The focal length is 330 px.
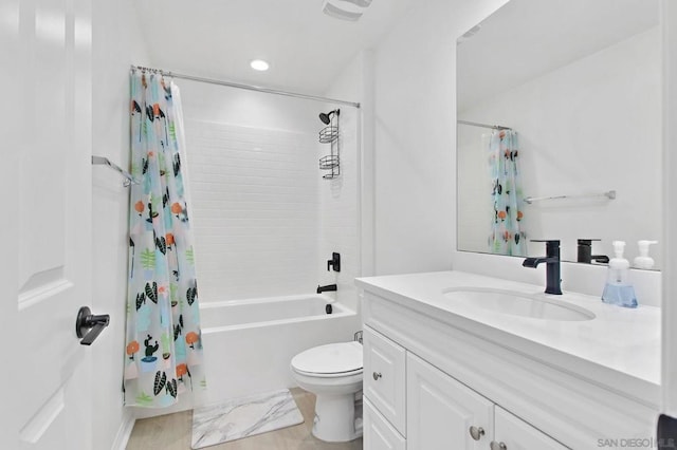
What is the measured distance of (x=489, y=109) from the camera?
1.47 meters

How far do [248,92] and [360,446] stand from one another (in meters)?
2.95

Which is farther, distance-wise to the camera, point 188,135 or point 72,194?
point 188,135

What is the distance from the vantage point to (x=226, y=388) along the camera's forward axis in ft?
7.11

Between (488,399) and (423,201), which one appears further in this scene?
(423,201)

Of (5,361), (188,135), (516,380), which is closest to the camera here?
(5,361)

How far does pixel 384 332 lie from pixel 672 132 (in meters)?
1.02

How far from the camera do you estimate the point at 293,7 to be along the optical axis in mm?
1982

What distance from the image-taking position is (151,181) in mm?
1870

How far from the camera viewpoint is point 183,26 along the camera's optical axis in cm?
219

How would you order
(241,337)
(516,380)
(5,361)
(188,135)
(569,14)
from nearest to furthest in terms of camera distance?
(5,361)
(516,380)
(569,14)
(241,337)
(188,135)

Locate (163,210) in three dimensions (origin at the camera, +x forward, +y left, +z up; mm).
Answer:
(1912, 1029, 84)

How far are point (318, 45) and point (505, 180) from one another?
176 centimetres

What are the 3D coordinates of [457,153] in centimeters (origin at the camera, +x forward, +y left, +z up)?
(163, -60, 36)

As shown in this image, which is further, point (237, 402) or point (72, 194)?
point (237, 402)

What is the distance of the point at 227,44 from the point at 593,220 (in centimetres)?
251

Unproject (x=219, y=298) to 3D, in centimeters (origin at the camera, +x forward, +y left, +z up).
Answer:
(296, 108, -67)

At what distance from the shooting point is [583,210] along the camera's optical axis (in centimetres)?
110

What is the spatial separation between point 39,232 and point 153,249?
4.54 ft

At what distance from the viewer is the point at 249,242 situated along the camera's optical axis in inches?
122

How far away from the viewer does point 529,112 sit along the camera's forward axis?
129 centimetres

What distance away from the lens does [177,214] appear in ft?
6.47

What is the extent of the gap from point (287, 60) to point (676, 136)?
2757mm
